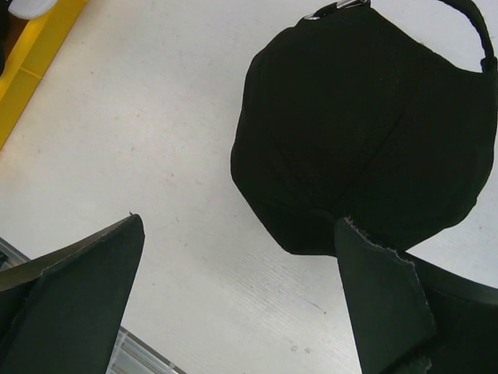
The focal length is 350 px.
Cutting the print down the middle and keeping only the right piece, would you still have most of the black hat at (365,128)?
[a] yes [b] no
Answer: [a] yes
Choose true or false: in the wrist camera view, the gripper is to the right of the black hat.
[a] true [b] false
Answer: [b] false
